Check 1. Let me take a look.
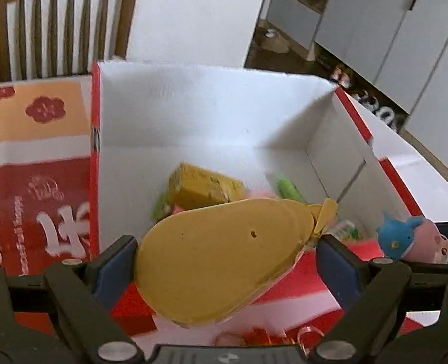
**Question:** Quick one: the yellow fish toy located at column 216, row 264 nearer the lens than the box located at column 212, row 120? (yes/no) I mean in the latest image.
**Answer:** Yes

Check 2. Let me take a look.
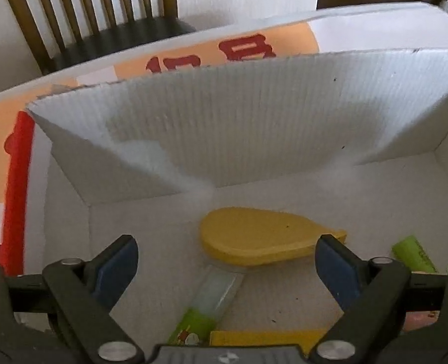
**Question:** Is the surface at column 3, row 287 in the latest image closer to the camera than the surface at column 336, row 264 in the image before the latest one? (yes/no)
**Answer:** Yes

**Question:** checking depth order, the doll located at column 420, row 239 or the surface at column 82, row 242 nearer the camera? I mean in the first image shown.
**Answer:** doll located at column 420, row 239

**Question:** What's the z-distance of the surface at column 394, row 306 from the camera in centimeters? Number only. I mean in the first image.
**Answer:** 7.7

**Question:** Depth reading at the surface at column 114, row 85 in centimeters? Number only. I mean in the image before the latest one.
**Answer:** 35.0

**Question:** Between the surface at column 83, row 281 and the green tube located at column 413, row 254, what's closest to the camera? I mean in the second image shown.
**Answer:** surface at column 83, row 281

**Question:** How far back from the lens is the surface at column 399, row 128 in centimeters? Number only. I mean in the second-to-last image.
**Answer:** 217.7

